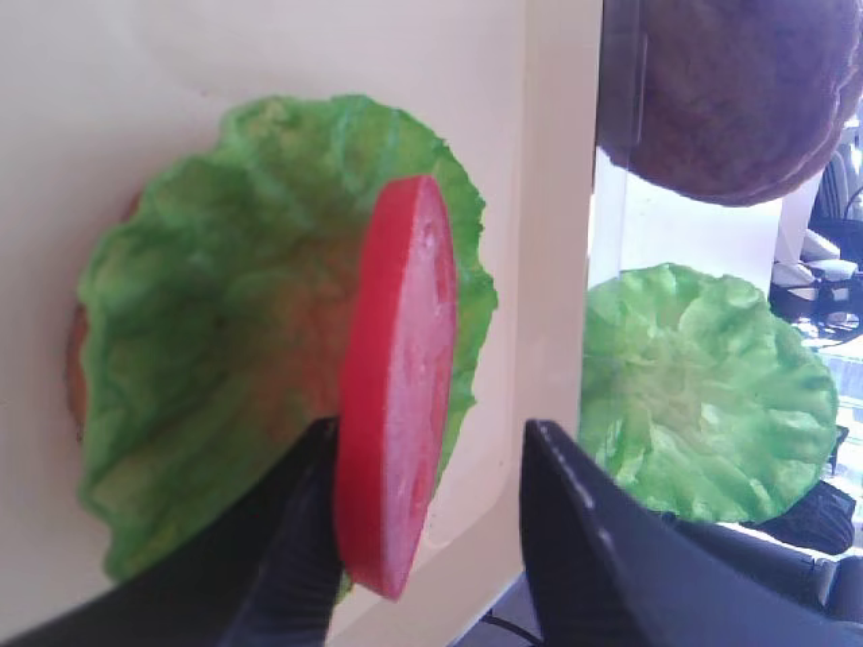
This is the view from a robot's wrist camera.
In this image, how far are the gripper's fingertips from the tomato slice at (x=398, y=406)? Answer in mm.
22 millimeters
